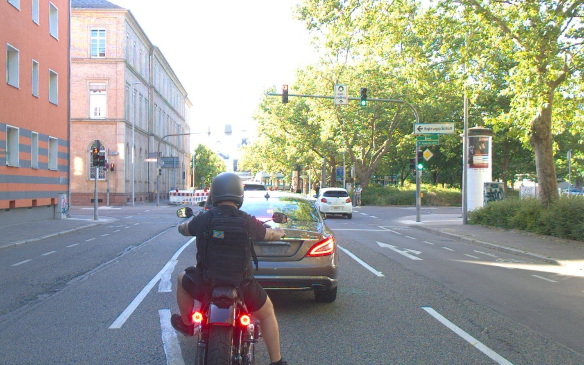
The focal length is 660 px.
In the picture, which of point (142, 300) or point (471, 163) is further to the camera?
point (471, 163)

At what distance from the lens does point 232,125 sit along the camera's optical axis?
5182 cm

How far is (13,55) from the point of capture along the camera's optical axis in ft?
78.6

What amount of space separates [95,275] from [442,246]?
33.0 ft

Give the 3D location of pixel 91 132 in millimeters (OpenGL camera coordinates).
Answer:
(-14610, 3463, -47446)

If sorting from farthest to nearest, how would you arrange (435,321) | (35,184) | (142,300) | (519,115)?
(35,184) → (519,115) → (142,300) → (435,321)

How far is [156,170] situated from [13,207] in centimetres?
3925

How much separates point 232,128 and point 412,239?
32883 millimetres

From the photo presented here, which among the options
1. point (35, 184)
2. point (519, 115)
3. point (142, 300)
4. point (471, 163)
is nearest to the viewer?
point (142, 300)

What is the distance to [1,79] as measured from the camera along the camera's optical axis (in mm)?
22225

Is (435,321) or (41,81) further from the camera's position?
(41,81)

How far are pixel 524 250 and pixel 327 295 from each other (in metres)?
9.77

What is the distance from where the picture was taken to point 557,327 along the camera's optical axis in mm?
7680

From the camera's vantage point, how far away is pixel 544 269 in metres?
13.5

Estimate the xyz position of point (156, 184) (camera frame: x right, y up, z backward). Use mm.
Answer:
(-12871, -225, -62020)

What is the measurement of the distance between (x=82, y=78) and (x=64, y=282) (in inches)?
1549

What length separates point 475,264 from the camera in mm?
14048

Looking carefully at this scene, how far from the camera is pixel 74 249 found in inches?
643

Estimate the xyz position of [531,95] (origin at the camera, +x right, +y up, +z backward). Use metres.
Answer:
(7.30, 2.52, -20.56)

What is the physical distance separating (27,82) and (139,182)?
30047mm

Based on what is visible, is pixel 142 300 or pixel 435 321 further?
pixel 142 300

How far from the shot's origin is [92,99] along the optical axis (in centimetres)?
4800

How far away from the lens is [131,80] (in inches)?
1997
